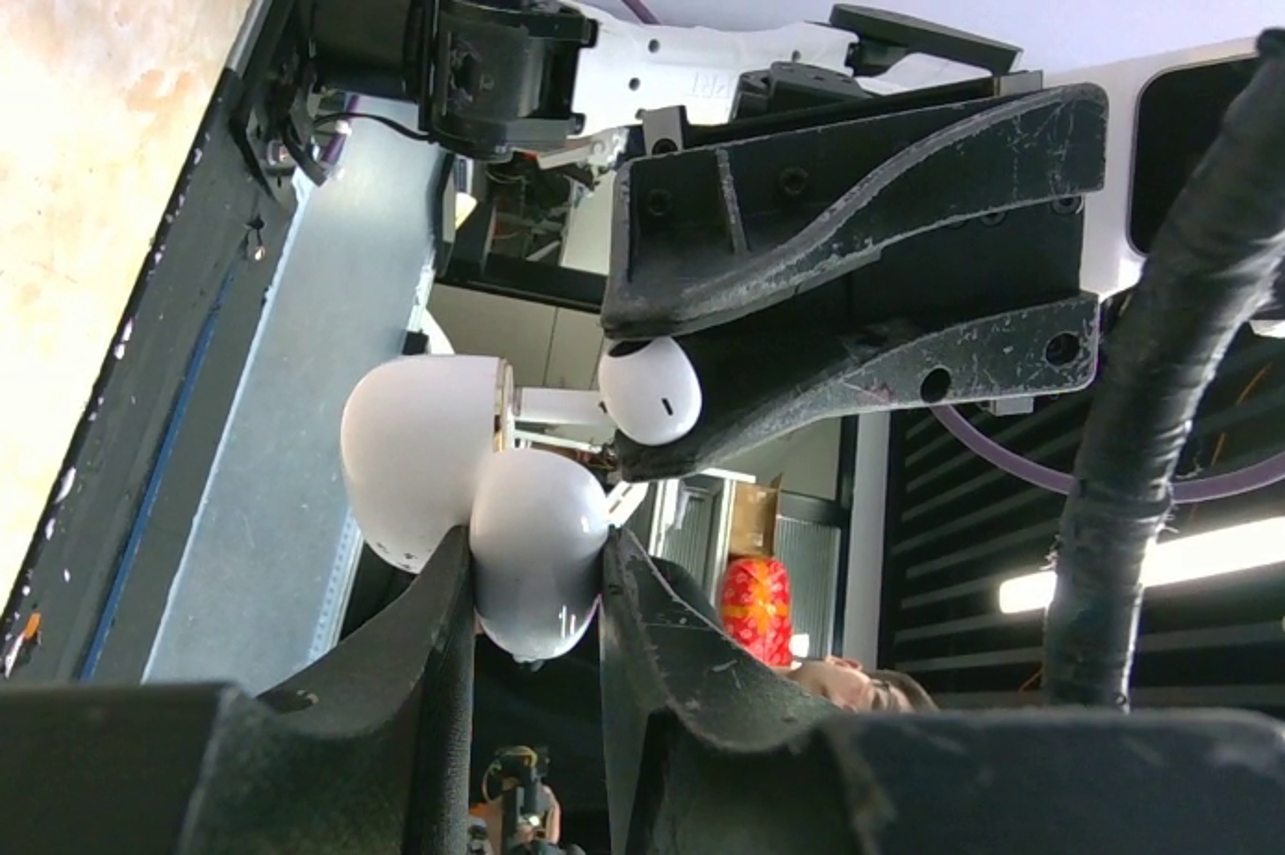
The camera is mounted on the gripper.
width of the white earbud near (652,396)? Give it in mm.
16 mm.
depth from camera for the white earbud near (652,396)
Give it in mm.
128 mm.
